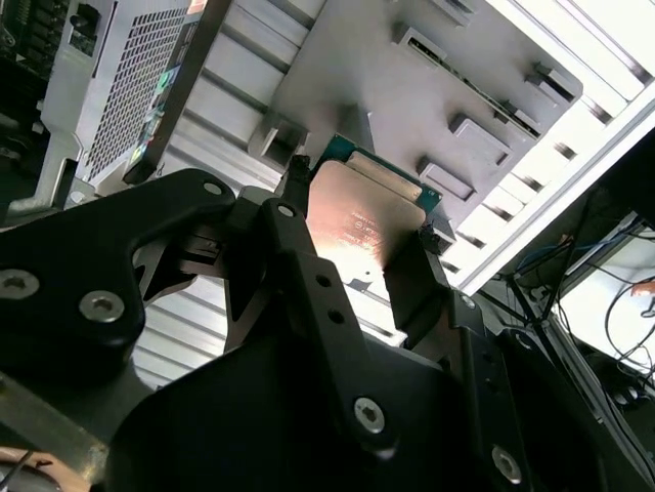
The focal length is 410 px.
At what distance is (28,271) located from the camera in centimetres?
6.3

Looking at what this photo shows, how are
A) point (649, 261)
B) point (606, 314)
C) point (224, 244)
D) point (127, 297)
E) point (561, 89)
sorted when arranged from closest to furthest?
point (127, 297) < point (224, 244) < point (561, 89) < point (649, 261) < point (606, 314)

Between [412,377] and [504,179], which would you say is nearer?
[412,377]

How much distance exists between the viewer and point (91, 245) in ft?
0.24

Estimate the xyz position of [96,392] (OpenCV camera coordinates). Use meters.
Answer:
(-0.035, 0.023, 0.062)

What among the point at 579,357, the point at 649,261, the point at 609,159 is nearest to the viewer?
the point at 609,159

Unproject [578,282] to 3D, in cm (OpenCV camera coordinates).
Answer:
(84.3, 12.7, 134.2)

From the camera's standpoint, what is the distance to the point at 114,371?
6.3 centimetres

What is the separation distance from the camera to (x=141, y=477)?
5.0cm

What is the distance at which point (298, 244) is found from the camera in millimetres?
97

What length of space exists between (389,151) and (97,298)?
1.091ft

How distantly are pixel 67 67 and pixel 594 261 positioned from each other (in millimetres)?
1495

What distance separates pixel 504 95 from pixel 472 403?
0.33 metres

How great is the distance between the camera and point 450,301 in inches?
4.53

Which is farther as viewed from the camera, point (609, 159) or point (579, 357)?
point (579, 357)

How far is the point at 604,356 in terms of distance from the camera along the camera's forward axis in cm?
161.8

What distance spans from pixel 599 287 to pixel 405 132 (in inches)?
52.21

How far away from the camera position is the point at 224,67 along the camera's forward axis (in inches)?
13.38

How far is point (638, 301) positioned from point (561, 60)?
1426mm

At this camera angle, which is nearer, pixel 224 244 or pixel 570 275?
pixel 224 244

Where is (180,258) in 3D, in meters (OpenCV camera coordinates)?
(-0.037, 0.004, 0.102)

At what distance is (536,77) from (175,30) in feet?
0.90

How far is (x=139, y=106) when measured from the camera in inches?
11.04
